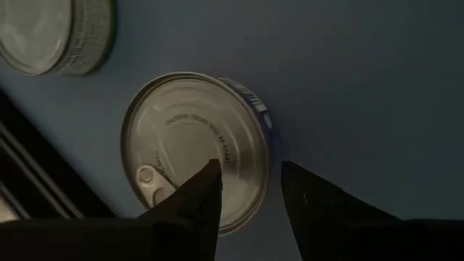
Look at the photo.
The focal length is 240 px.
The side-to-side move that centers the gripper on the tin at pixel (197,119) is 2.8 centimeters to the left.
Moving straight along its axis, the tool tip reaches the level of the tin at pixel (197,119) after 1.5 centimeters.
Seen from the wrist camera, the tin at pixel (197,119) sits off the gripper axis vertically, at 2.2 centimeters up.
